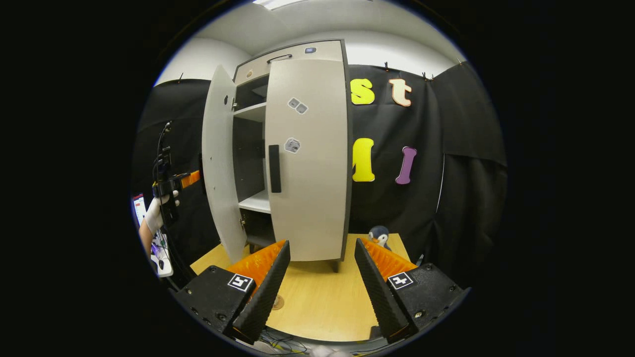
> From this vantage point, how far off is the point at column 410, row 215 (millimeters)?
Roughly 919 mm.
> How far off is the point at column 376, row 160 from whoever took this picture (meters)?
About 0.878 m from the camera.
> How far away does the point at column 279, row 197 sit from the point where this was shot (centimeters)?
Close to 48.3 cm.
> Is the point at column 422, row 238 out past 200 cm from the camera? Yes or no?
no
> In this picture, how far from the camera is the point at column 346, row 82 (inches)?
The camera is 14.0 in from the point at column 346, row 82.
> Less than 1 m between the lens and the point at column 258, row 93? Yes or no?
yes
